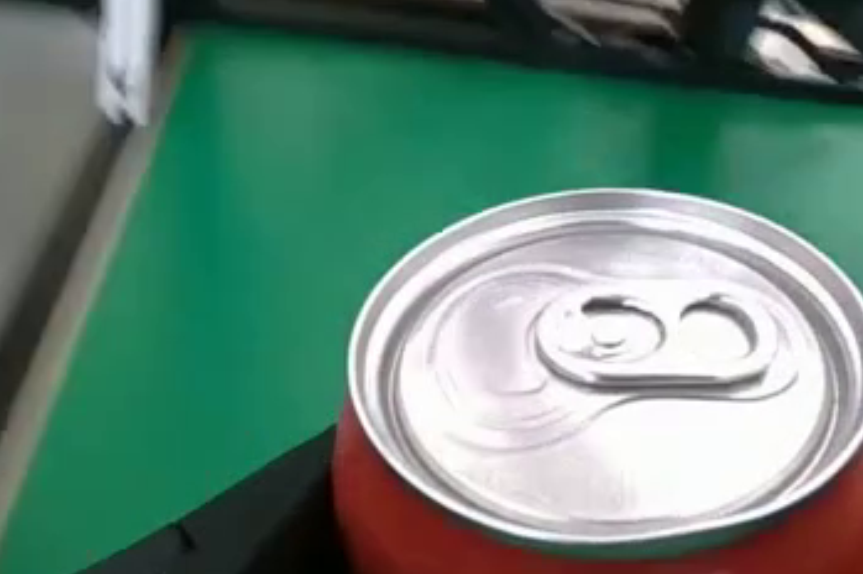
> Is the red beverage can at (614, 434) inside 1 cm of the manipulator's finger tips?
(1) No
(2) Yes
1
